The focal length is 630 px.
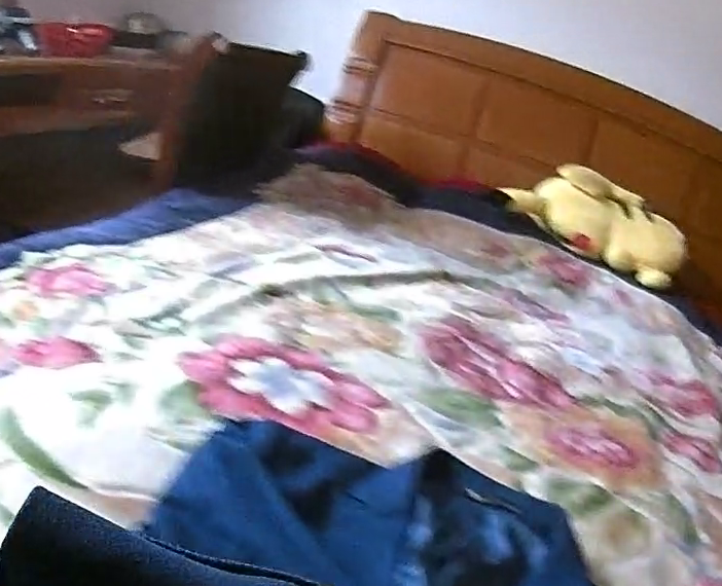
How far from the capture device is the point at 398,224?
1466 millimetres

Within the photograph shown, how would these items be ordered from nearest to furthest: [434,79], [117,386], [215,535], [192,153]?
1. [215,535]
2. [117,386]
3. [192,153]
4. [434,79]

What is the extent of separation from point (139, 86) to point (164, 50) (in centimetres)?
46.6

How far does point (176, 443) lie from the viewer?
47.4cm

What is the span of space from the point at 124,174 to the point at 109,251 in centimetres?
74.1

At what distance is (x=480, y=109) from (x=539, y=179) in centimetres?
24.9

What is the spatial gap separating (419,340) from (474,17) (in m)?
1.26

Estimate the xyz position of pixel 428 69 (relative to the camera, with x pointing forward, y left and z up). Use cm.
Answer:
(174.2, -20.2, 64.7)

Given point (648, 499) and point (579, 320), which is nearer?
point (648, 499)

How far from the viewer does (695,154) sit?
1.54m

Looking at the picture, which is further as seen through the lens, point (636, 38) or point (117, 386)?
point (636, 38)

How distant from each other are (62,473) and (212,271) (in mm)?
524

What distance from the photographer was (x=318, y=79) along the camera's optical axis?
191.9 centimetres

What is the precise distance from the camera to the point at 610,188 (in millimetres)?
1536

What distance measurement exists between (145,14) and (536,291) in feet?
5.38

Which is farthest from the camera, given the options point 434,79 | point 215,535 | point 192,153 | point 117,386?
point 434,79

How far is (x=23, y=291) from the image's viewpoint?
0.67m

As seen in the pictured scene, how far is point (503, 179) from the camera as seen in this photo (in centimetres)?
169.1

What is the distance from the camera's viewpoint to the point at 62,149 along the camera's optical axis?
5.005 feet

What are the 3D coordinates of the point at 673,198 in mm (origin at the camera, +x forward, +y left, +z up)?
(1568, -839, 293)

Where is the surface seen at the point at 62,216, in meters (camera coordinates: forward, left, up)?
(1.251, 0.624, 0.189)

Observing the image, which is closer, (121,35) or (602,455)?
(602,455)

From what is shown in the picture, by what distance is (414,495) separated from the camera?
1.489 feet
